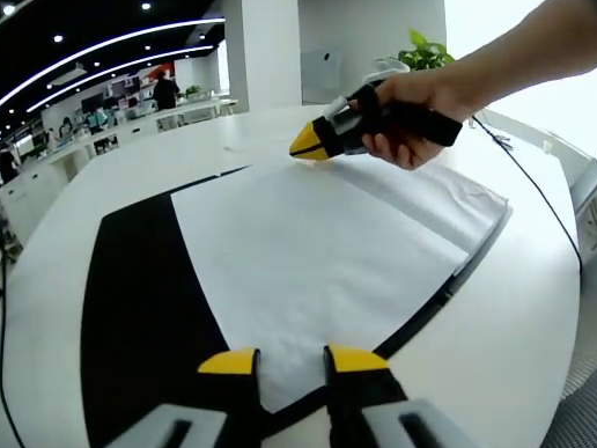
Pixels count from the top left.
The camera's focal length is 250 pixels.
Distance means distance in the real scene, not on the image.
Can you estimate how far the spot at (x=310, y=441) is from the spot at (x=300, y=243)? 143 mm
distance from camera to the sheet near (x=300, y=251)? 185 mm
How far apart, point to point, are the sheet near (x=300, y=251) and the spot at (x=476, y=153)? 598 mm
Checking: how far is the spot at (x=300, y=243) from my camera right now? 194 mm
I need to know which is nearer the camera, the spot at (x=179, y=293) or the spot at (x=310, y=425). the spot at (x=310, y=425)
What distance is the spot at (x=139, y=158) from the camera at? 515 mm
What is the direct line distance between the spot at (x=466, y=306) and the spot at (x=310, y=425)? 130 mm
